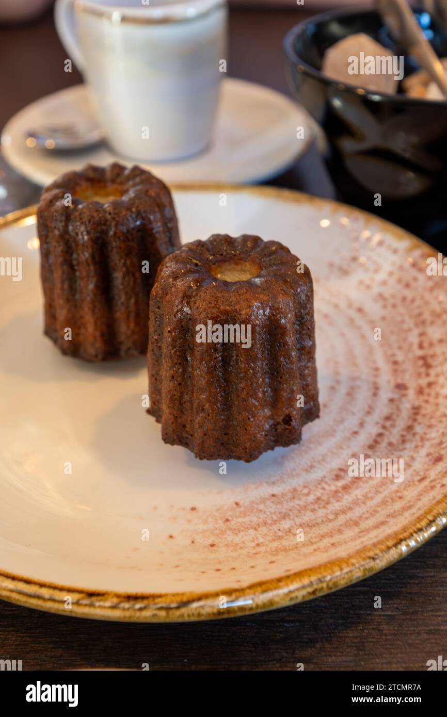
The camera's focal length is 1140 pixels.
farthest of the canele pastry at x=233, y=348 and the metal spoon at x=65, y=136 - The metal spoon
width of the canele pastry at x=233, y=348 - 5.2 centimetres
